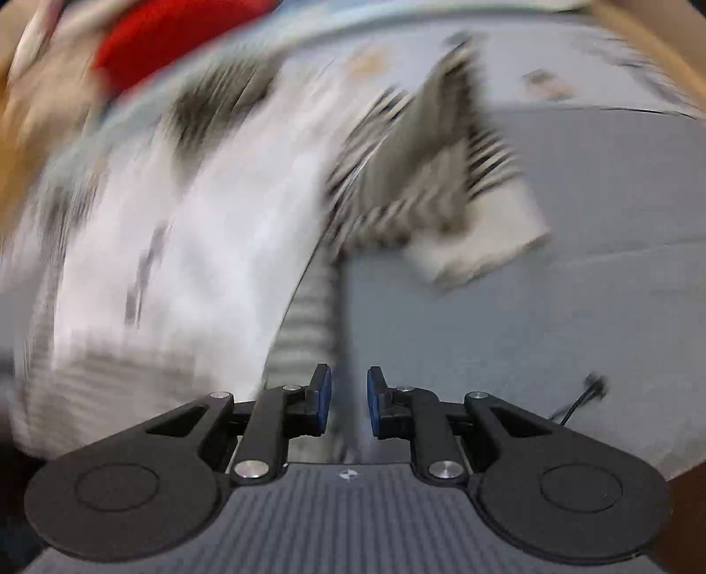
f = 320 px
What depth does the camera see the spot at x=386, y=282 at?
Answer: Depth: 10.0 inches.
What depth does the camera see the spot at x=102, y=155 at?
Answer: Depth: 25.0 inches.
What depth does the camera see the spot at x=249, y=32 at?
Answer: Depth: 25.5 inches.
